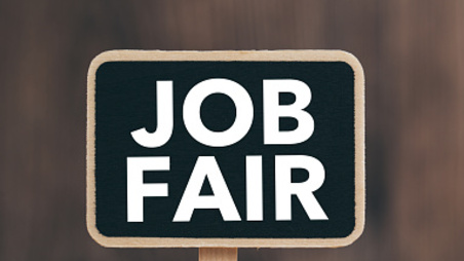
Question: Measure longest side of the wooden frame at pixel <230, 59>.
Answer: 2.8 inches

